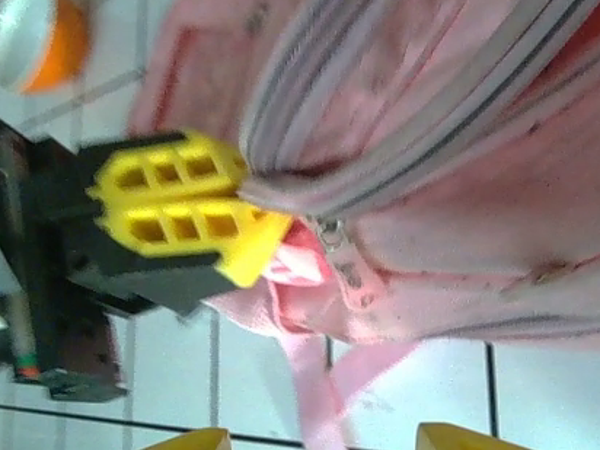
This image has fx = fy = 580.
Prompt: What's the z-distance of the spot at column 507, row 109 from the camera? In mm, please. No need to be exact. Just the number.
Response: 130

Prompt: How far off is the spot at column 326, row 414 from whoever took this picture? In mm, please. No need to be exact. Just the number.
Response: 338

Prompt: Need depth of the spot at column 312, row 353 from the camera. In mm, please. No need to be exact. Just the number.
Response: 351

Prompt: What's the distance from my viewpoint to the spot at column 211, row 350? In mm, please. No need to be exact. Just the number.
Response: 408

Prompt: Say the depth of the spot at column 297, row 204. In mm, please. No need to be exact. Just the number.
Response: 163

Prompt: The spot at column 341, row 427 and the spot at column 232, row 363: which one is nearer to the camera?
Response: spot at column 341, row 427

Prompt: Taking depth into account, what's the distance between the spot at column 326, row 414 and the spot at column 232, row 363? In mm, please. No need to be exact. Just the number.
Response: 86

